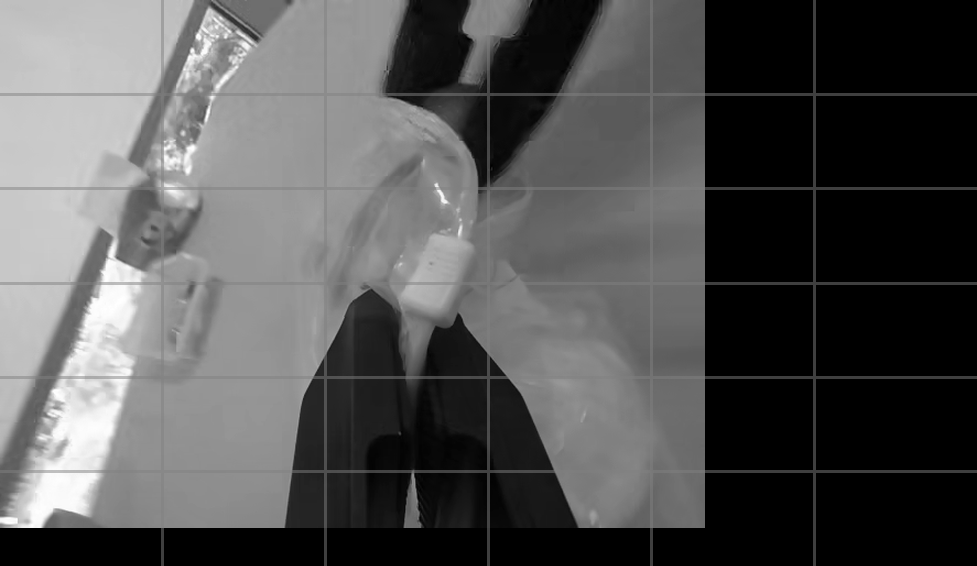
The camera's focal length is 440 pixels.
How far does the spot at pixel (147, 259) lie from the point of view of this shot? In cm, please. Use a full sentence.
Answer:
Looking through the camera, the spot at pixel (147, 259) is about 54.7 cm away.
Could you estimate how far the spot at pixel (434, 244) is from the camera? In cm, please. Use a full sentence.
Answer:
The camera's distance to the spot at pixel (434, 244) comes out to 7.2 cm.
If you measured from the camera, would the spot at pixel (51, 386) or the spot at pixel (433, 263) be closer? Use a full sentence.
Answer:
Of the spot at pixel (51, 386) and the spot at pixel (433, 263), the lower depth value goes to the spot at pixel (433, 263).
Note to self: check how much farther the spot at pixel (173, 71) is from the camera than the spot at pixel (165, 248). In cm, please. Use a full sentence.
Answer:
Relative to the camera, the spot at pixel (173, 71) is deeper than the spot at pixel (165, 248) by 34.5 cm.
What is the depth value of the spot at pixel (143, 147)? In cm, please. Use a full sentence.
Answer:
The camera is separated from the spot at pixel (143, 147) by 82.5 cm.
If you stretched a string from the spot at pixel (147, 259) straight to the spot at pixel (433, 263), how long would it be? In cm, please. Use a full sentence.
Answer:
The straight-line distance between the spot at pixel (147, 259) and the spot at pixel (433, 263) is 54.8 cm.
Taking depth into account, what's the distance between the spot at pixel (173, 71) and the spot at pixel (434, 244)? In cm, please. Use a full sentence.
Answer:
The distance from the spot at pixel (173, 71) to the spot at pixel (434, 244) is 99.5 cm.
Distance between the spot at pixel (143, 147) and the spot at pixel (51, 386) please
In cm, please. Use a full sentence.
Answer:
The spot at pixel (143, 147) and the spot at pixel (51, 386) sit about 45.2 cm from each other.
